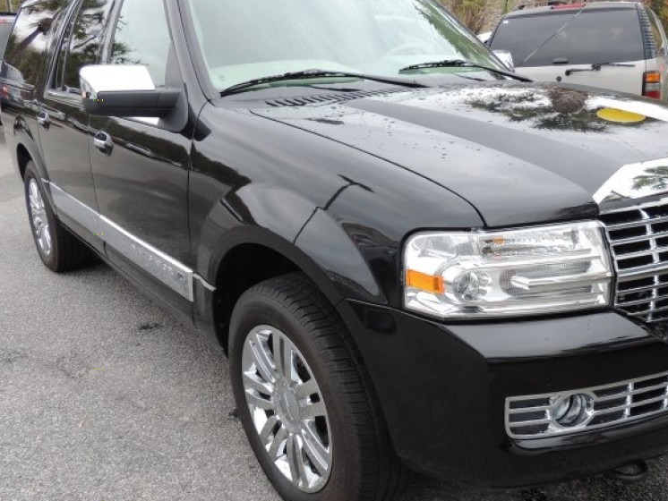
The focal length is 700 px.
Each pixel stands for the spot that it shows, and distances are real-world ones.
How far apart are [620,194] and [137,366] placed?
8.77ft

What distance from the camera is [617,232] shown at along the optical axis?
5.86 feet

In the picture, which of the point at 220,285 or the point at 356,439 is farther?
the point at 220,285

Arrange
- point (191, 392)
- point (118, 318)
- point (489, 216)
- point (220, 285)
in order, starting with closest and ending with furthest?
point (489, 216) → point (220, 285) → point (191, 392) → point (118, 318)

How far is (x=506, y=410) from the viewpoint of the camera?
69.5 inches

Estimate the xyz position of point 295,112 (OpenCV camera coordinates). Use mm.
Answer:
(-137, -493, 2527)

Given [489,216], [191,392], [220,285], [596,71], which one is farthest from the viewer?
[596,71]

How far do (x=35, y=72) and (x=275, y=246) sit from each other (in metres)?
3.19

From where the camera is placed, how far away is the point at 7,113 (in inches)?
207

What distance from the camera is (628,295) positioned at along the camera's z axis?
5.92 ft

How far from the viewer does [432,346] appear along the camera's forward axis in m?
1.78

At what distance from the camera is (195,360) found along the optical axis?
369 centimetres

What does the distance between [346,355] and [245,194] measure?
0.67 m

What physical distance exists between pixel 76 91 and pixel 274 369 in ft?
7.36

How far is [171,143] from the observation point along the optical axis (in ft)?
9.19

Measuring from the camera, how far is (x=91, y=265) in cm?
527

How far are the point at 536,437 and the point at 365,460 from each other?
51 centimetres

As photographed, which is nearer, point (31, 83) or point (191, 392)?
point (191, 392)

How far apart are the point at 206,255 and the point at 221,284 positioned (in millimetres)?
127

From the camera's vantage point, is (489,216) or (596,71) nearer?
(489,216)

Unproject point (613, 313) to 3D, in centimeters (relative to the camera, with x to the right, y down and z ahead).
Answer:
(73, 16, 178)

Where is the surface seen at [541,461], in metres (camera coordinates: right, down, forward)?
(0.54, 0.55, 1.81)

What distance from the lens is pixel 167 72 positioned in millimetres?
2947
